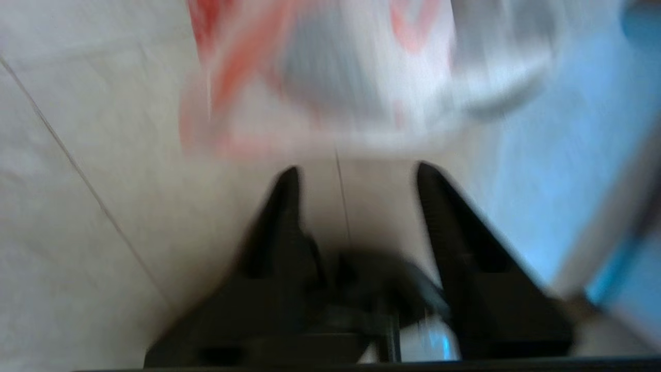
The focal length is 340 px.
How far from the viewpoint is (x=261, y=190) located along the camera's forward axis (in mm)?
476

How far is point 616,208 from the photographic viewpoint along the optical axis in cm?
87.3

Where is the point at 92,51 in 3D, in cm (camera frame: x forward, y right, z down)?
(32.6, -23.4, -13.6)

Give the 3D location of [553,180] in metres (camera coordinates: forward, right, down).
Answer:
(0.711, 0.474, -0.021)

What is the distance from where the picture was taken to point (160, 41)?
0.342 metres

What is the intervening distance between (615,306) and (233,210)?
3.988ft

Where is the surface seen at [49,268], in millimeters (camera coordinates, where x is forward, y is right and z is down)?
(420, -355, 98)

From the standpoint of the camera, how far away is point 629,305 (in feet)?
3.294

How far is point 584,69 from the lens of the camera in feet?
1.922

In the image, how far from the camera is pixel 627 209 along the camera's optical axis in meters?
0.898

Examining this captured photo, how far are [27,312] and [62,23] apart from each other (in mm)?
372

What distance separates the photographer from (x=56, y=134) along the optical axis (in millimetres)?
350

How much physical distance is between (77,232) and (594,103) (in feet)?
2.892

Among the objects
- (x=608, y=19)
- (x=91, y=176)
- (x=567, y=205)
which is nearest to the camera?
(x=91, y=176)

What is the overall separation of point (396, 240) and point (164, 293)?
15.71 inches

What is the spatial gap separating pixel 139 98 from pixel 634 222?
1.229 m

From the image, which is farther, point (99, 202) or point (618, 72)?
point (618, 72)

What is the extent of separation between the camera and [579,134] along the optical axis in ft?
2.215

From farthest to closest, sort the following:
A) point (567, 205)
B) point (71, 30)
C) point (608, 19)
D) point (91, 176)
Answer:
1. point (567, 205)
2. point (608, 19)
3. point (91, 176)
4. point (71, 30)

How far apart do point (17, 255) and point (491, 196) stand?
746 millimetres

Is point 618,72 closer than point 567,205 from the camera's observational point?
Yes

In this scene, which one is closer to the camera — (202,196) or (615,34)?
(202,196)

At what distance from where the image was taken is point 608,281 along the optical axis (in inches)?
41.43
